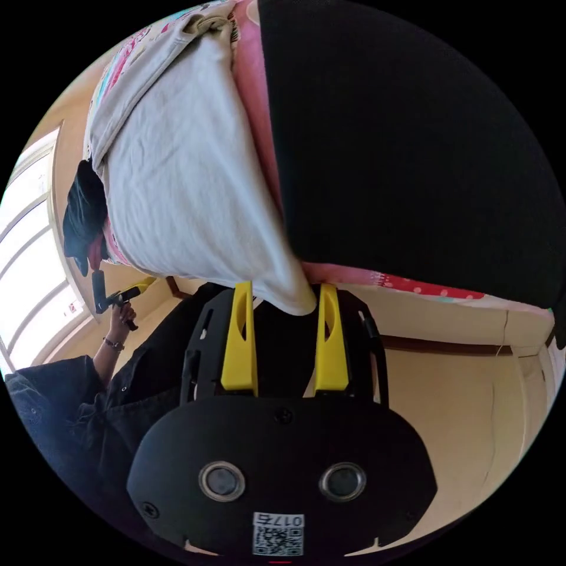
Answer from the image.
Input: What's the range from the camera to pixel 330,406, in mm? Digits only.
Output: 46
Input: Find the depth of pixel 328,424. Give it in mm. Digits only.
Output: 41
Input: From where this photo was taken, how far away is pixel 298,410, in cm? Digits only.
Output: 4.5
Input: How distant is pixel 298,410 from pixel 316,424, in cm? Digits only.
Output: 0.8
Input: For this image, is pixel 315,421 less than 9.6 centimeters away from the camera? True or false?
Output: true
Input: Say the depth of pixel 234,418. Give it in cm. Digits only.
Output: 4.2
